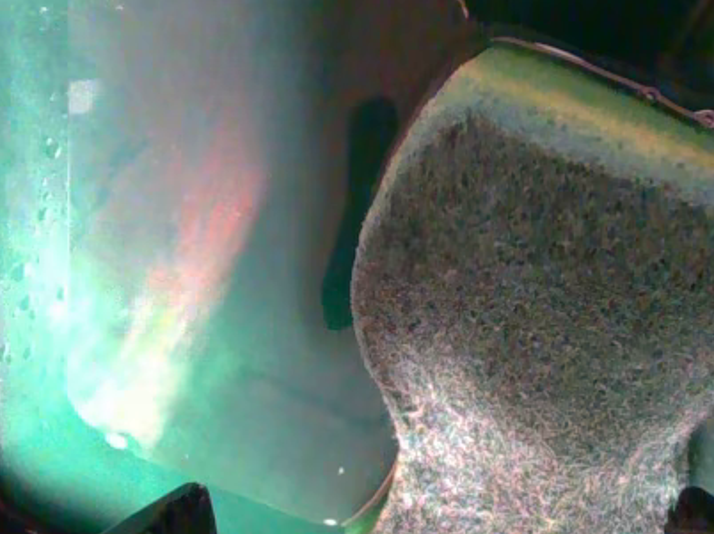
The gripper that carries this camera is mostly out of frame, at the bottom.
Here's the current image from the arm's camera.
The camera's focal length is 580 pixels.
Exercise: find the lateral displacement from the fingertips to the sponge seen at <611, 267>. Maybe 2.1 centimeters to the right.
